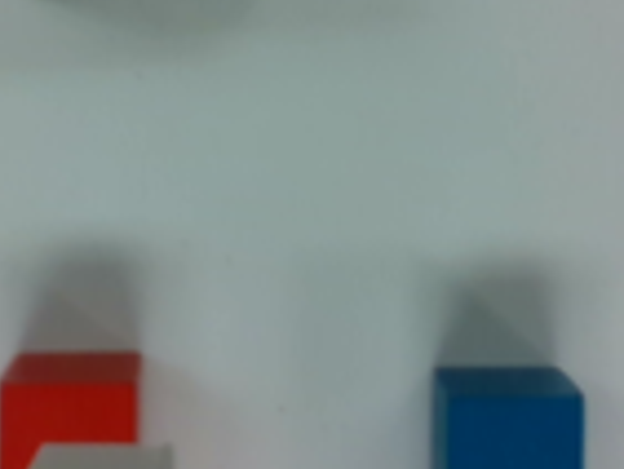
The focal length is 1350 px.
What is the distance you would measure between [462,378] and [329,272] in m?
0.036

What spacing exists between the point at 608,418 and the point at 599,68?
0.076 m

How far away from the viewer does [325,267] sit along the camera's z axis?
296 millimetres

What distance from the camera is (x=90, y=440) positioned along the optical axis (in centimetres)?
26.9

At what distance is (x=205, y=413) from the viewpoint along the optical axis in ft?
0.977

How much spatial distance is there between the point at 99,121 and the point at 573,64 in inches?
4.07

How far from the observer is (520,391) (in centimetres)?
27.6

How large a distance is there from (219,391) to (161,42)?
7.7 cm

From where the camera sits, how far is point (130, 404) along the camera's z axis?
26.9 cm

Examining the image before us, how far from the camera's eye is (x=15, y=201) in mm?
291

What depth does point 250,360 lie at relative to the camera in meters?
0.297

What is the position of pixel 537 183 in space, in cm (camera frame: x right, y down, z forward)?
(4.9, -1.1, 29.8)

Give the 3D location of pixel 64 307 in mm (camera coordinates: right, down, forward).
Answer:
(-54, 16, 293)

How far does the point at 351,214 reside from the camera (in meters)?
0.296

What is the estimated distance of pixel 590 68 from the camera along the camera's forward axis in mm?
296

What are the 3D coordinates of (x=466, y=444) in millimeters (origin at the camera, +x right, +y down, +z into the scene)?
(30, 41, 271)

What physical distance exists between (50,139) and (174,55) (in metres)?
0.032

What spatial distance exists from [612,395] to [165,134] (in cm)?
11.2
